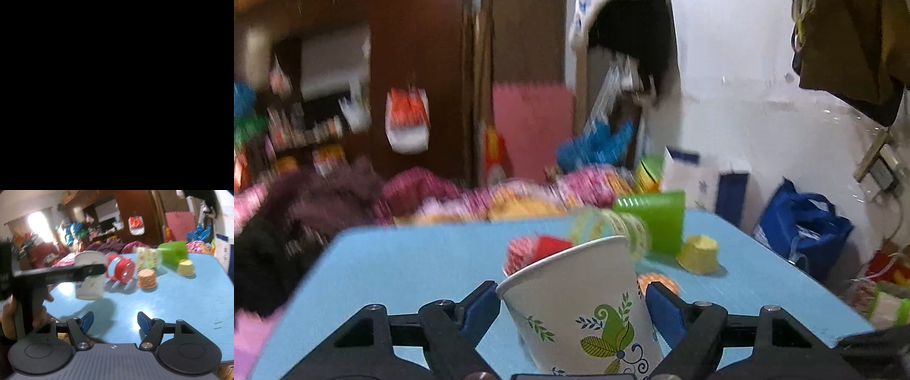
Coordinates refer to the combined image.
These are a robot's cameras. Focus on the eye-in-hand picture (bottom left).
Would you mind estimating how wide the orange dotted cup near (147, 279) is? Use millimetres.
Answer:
42
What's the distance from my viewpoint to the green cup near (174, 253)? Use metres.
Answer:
0.25
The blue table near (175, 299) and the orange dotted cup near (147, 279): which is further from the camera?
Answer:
orange dotted cup
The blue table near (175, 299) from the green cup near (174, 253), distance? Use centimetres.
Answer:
14
